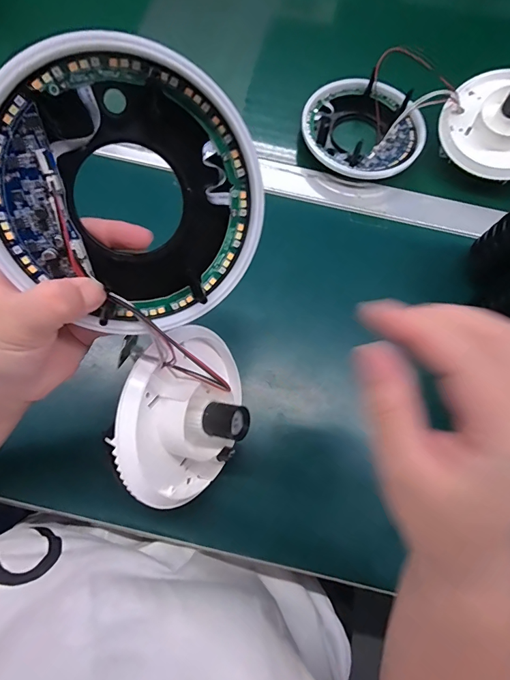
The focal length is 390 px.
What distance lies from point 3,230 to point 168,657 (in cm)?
23.9

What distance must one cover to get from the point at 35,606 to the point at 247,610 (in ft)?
0.427

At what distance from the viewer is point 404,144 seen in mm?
435

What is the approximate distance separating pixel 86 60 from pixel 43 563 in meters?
0.266

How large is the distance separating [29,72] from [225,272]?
12.3 centimetres

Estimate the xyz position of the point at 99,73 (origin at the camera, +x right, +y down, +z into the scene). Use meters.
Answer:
(-0.070, -0.119, 0.173)

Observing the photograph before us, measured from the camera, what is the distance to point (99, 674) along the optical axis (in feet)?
0.640

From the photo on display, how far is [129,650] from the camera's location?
0.687ft

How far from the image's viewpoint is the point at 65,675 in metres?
0.190

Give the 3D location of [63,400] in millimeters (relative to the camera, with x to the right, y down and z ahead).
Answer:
(-170, 54, 341)

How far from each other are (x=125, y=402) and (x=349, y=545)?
221mm

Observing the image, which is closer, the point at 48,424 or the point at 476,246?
the point at 48,424

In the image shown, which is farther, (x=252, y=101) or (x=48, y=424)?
(x=252, y=101)

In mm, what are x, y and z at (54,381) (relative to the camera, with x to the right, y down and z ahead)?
(-121, 25, 231)

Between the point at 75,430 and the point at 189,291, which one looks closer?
the point at 189,291

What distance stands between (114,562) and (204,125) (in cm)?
27.6

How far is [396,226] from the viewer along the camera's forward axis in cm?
40.7

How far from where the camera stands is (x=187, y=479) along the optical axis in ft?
0.956

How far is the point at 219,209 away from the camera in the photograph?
0.704 feet

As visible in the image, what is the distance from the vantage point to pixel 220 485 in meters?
0.365

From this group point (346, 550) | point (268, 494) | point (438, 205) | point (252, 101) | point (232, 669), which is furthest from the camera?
point (252, 101)

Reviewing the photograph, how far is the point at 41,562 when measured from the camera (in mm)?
228

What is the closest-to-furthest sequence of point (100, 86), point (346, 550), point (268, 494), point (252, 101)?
point (100, 86), point (346, 550), point (268, 494), point (252, 101)
